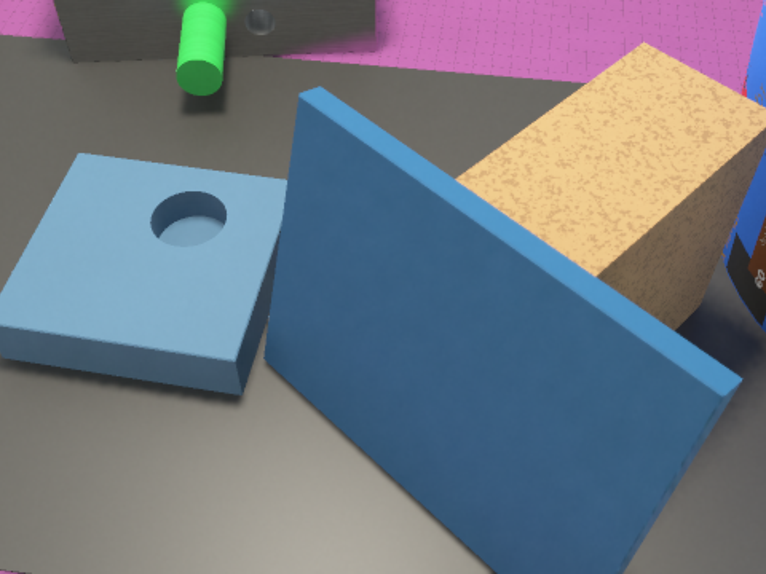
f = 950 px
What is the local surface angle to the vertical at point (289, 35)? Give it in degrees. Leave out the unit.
0
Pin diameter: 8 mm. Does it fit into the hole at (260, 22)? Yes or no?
Yes.
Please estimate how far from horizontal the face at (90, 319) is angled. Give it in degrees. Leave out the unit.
0
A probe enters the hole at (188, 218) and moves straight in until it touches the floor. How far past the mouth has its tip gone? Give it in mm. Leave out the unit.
14
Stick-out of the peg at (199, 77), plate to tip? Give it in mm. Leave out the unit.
40
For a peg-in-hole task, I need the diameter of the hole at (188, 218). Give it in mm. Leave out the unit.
28
